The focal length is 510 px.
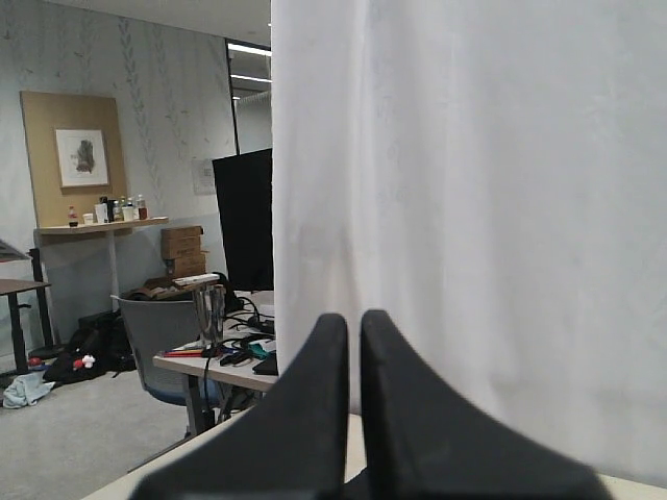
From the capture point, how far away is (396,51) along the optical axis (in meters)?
0.880

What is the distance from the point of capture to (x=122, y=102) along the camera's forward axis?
5523 mm

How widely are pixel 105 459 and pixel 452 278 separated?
8.753ft

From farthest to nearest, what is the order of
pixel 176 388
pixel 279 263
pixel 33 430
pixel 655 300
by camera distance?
pixel 33 430, pixel 176 388, pixel 279 263, pixel 655 300

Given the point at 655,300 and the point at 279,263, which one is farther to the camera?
the point at 279,263

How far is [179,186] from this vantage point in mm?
5941

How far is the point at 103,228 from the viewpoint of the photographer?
496.2 centimetres

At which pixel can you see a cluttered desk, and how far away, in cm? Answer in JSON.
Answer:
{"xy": [214, 359], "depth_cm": 146.6}

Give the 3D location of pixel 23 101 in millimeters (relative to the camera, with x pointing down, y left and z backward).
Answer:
(-1201, 2880, -4831)

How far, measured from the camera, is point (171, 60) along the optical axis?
5.962 m

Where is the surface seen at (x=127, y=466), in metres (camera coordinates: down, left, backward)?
(1.232, 1.070, -2.708)

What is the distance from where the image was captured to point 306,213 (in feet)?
3.297

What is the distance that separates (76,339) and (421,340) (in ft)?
14.870

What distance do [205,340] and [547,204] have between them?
3.934 ft

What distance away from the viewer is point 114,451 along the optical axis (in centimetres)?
288.4

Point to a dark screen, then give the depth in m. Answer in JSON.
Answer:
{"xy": [245, 218], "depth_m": 1.508}

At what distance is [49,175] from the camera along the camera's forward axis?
4.947 m

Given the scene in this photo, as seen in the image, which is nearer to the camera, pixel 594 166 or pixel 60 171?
pixel 594 166

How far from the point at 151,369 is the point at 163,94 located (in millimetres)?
4379
